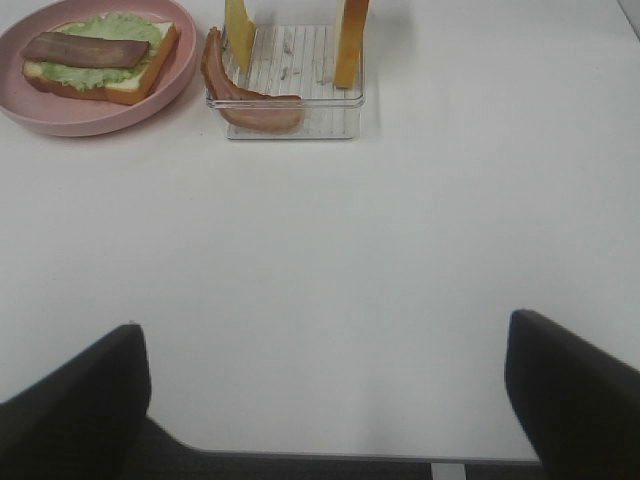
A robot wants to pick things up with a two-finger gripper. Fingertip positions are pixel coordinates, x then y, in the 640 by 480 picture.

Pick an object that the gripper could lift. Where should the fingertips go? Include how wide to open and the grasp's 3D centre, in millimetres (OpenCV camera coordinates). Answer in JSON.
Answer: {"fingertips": [[256, 146], [273, 96]], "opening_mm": 61, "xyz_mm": [-48, -88, 434]}

